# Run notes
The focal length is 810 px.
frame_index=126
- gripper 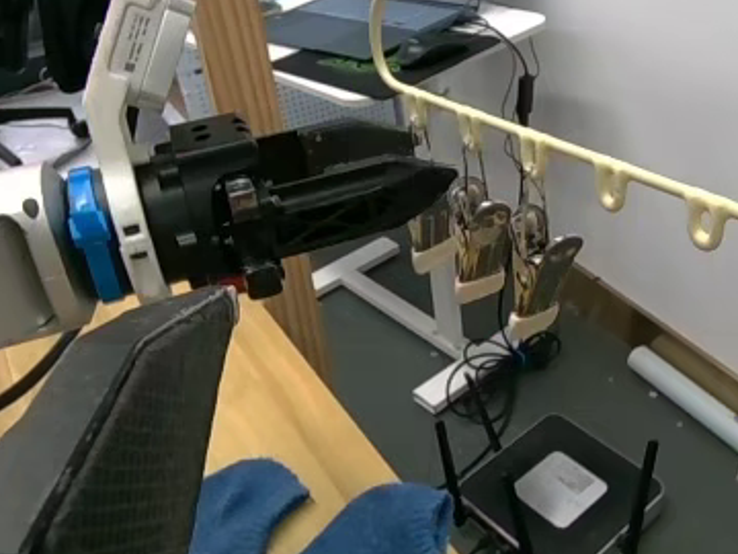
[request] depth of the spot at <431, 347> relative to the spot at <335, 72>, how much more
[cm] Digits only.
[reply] 23.4
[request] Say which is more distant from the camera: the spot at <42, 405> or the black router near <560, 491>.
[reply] black router near <560, 491>
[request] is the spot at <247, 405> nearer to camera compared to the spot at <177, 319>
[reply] no
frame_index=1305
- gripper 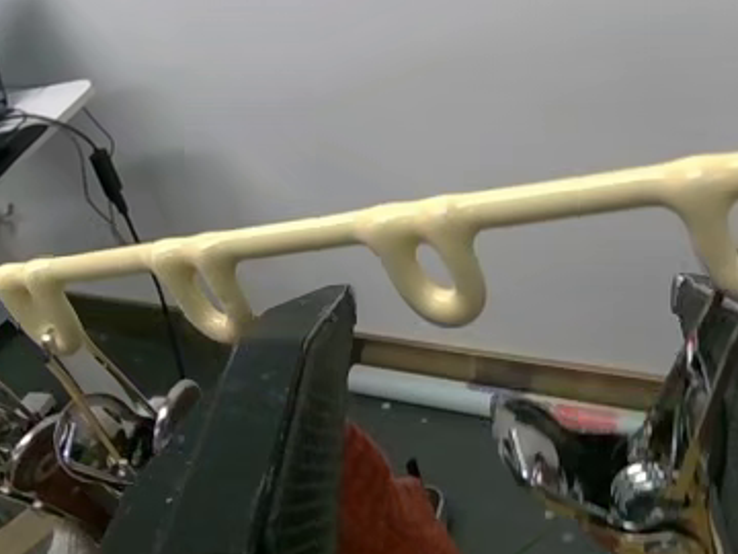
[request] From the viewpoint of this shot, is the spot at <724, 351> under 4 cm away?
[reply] no
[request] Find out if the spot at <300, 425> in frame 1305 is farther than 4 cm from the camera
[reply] yes
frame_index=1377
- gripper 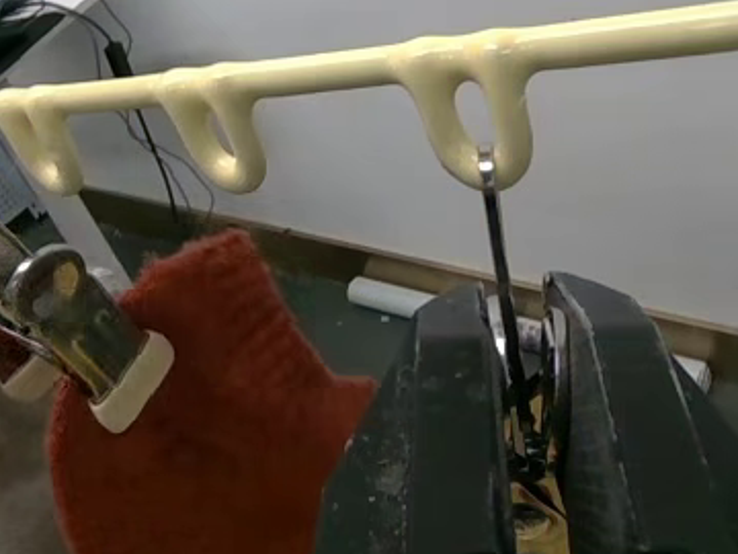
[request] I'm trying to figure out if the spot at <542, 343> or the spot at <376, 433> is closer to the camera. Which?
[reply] spot at <376, 433>
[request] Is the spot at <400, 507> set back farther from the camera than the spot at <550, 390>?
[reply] no
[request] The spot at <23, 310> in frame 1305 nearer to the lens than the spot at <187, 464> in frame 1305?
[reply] no
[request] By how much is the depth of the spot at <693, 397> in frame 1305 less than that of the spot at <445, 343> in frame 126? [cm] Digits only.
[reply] 130.4
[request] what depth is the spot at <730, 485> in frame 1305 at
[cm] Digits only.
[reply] 8.8
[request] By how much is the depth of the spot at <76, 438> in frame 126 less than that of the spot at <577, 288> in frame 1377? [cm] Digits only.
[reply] 2.3
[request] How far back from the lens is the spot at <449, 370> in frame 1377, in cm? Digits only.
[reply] 7.7
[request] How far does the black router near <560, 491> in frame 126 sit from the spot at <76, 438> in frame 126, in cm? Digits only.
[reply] 109.5
